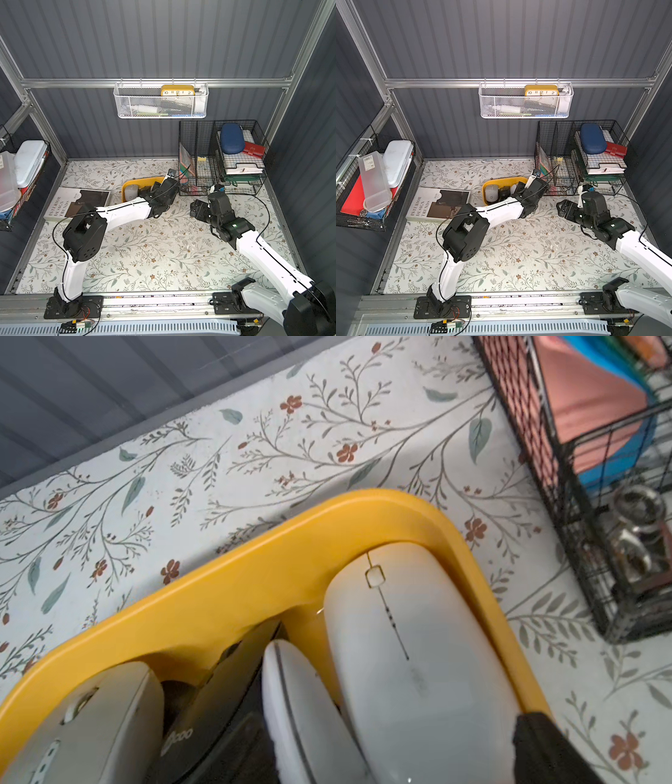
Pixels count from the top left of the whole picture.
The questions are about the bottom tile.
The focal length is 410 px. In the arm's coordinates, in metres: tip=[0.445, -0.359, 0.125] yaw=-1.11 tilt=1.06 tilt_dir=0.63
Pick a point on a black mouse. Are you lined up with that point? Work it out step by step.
Black mouse: at (197, 726)
Spot straight below the gripper: (428, 744)
Offset right in the image ≈ -0.098 m
Offset up in the image ≈ 0.010 m
Image right, in the arm's axes = (cos(yaw), sin(yaw)) = (cos(-1.11), sin(-1.11)) = (0.445, -0.896)
Image up, in the arm's axes = (-sin(yaw), cos(yaw)) = (0.896, 0.445)
Move = offset right × image right + offset up × image up = -0.098 × (0.445, -0.896) + 0.010 × (0.896, 0.445) = (-0.035, 0.092) m
Target = tip + move = (0.445, -0.359) + (-0.035, 0.092) = (0.410, -0.267) m
Distance to move = √((-0.035)² + 0.092²) = 0.098 m
Lined up (within 0.02 m)? 0.098 ≥ 0.02, so no
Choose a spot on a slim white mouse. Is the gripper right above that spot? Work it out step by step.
Slim white mouse: at (311, 744)
Spot straight below the gripper: (428, 744)
Offset right in the image ≈ -0.032 m
Offset up in the image ≈ 0.000 m
Image right, in the arm's axes = (cos(yaw), sin(yaw)) = (cos(-1.11), sin(-1.11)) = (0.445, -0.896)
Image up, in the arm's axes = (-sin(yaw), cos(yaw)) = (0.896, 0.445)
Move = offset right × image right + offset up × image up = -0.032 × (0.445, -0.896) + 0.000 × (0.896, 0.445) = (-0.014, 0.029) m
Target = tip + move = (0.445, -0.359) + (-0.014, 0.029) = (0.431, -0.330) m
Distance to move = √((-0.014)² + 0.029²) = 0.032 m
Lined up (within 0.02 m)? 0.032 ≥ 0.02, so no
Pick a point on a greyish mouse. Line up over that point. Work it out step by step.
Greyish mouse: at (77, 756)
Spot straight below the gripper: (428, 744)
Offset right in the image ≈ -0.150 m
Offset up in the image ≈ 0.000 m
Image right, in the arm's axes = (cos(yaw), sin(yaw)) = (cos(-1.11), sin(-1.11)) = (0.445, -0.896)
Image up, in the arm's axes = (-sin(yaw), cos(yaw)) = (0.896, 0.445)
Move = offset right × image right + offset up × image up = -0.150 × (0.445, -0.896) + 0.000 × (0.896, 0.445) = (-0.067, 0.134) m
Target = tip + move = (0.445, -0.359) + (-0.067, 0.134) = (0.378, -0.225) m
Distance to move = √((-0.067)² + 0.134²) = 0.150 m
Lined up already (within 0.02 m)? 0.150 ≥ 0.02, so no
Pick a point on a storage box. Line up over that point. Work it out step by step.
Storage box: at (208, 592)
Spot straight below the gripper: (428, 744)
Offset right in the image ≈ -0.105 m
Offset up in the image ≈ 0.062 m
Image right, in the arm's axes = (cos(yaw), sin(yaw)) = (cos(-1.11), sin(-1.11)) = (0.445, -0.896)
Image up, in the arm's axes = (-sin(yaw), cos(yaw)) = (0.896, 0.445)
Move = offset right × image right + offset up × image up = -0.105 × (0.445, -0.896) + 0.062 × (0.896, 0.445) = (0.009, 0.122) m
Target = tip + move = (0.445, -0.359) + (0.009, 0.122) = (0.454, -0.237) m
Distance to move = √(0.009² + 0.122²) = 0.122 m
Lined up already (within 0.02 m)? 0.122 ≥ 0.02, so no
